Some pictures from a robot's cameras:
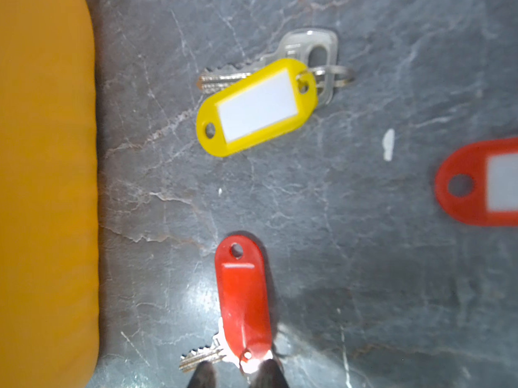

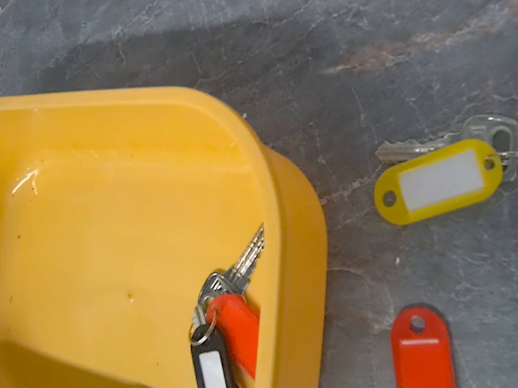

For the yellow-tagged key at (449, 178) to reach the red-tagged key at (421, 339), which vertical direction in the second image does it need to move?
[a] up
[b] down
[b] down
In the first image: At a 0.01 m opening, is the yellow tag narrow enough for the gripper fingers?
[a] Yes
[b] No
[b] No
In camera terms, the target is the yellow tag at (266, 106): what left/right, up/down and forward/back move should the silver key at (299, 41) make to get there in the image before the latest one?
Left: 0.011 m, then down: 0.018 m, then forward: 0.006 m
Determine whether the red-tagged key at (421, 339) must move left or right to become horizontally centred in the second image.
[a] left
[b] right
[a] left
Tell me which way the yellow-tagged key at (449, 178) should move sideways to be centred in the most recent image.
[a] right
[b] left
[b] left
